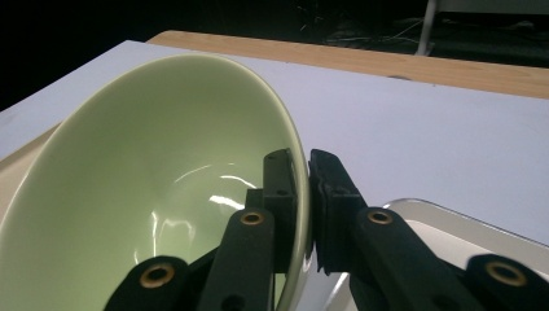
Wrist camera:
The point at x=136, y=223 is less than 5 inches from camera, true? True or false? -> False
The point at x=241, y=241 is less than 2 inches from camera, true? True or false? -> False
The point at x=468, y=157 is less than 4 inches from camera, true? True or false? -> False
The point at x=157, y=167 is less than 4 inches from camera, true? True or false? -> False
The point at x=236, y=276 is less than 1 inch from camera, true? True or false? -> False
